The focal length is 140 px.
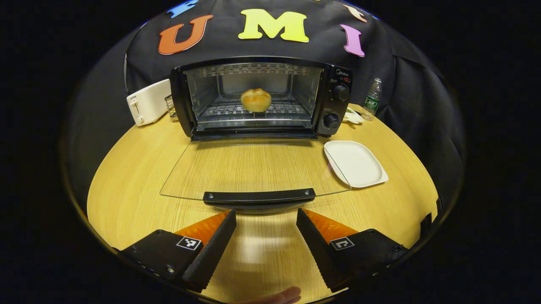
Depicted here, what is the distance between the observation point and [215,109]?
0.304 metres

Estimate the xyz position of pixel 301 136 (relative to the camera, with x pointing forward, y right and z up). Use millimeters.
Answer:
(279, 71, 45)

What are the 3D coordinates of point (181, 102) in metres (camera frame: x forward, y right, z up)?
(0.196, -0.163, 0.111)

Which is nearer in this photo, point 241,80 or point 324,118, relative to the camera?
point 324,118

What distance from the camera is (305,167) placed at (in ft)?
0.761

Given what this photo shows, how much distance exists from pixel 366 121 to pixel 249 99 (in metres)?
0.428

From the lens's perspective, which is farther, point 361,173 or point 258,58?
point 361,173

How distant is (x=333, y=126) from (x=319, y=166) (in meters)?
0.097

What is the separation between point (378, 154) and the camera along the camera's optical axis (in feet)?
0.851

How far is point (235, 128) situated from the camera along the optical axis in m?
0.256

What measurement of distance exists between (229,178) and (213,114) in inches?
7.43

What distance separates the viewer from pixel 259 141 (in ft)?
0.927

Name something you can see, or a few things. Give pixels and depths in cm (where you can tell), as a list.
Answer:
- black electric oven (328, 84): 19.1 cm
- water bottle (372, 99)
- white toaster (148, 101)
- empty white square plate (356, 163): 23.6 cm

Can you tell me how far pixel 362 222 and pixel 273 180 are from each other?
169 millimetres

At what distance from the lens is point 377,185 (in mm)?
197

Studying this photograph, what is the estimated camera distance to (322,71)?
0.590 feet

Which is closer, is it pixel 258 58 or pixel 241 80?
pixel 258 58

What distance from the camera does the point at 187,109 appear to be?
0.216m
